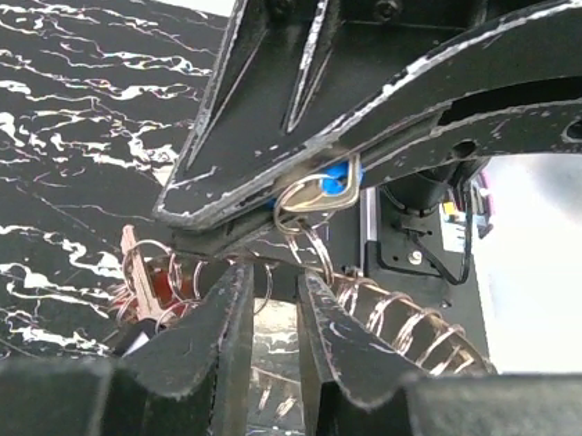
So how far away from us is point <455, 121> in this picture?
14.1 centimetres
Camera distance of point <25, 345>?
42.1 centimetres
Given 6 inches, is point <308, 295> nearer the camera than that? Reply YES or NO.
YES
